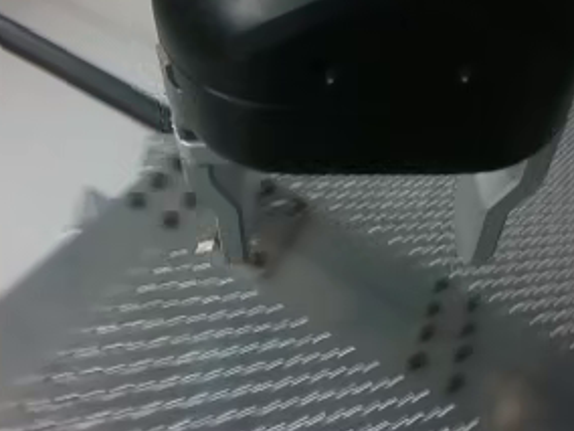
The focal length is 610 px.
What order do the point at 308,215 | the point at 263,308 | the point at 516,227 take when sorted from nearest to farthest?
the point at 263,308, the point at 308,215, the point at 516,227

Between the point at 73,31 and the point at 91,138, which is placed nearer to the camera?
the point at 91,138

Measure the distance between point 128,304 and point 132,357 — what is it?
1.54 inches

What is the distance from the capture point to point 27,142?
4.586 feet

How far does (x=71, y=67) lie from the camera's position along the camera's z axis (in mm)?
610

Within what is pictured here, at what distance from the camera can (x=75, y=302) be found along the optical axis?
0.38 m

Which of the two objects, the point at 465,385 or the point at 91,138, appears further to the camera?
the point at 91,138

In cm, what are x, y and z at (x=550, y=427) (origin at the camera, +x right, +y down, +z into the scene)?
(19.3, 15.5, 44.2)

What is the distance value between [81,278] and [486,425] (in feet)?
0.95

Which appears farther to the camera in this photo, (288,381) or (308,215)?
(308,215)

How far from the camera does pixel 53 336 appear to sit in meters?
0.36

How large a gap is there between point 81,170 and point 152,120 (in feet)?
2.76

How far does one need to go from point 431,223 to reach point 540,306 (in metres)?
0.12

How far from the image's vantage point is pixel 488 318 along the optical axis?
0.50 meters

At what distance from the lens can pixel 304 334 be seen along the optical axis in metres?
0.42

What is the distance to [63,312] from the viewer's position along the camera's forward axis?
0.38m

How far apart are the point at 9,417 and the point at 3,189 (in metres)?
1.06

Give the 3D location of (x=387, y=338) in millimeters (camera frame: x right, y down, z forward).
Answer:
(74, 91, 449)

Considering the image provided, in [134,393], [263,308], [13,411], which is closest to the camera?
[13,411]

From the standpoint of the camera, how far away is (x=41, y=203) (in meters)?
1.28

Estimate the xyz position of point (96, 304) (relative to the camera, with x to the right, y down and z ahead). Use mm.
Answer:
(-119, 56, 387)

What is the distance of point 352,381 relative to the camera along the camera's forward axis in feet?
1.35

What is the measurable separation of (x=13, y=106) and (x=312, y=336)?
127.5cm
